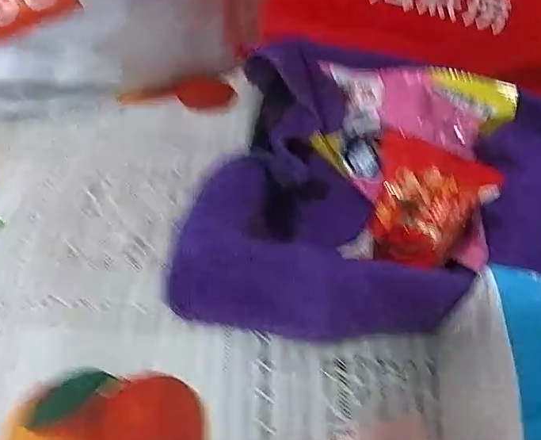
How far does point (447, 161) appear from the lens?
209 millimetres

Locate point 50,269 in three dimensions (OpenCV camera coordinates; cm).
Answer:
(-10.5, 1.7, 21.5)

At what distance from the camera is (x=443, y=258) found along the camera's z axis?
20.5 cm

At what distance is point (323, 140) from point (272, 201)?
52 mm

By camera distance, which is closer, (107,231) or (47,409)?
(47,409)

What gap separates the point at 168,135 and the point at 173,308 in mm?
131

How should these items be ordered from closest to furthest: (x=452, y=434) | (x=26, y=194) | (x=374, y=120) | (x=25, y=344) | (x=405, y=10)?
(x=452, y=434)
(x=25, y=344)
(x=374, y=120)
(x=26, y=194)
(x=405, y=10)

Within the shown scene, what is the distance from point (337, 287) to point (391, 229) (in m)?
0.04

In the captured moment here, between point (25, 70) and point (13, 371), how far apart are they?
20.2cm

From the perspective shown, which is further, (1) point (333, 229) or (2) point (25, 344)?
(1) point (333, 229)

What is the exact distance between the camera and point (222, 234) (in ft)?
0.62

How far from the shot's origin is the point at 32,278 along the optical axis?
0.21 metres

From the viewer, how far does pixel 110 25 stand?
0.28 meters

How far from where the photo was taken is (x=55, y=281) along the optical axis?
0.690 ft

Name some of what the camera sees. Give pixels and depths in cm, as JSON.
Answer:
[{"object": "red packet", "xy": [426, 195], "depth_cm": 20.5}]

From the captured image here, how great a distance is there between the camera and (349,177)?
0.806ft

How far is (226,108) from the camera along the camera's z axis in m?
0.32

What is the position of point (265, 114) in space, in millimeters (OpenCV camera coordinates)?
(-4, -58, 262)
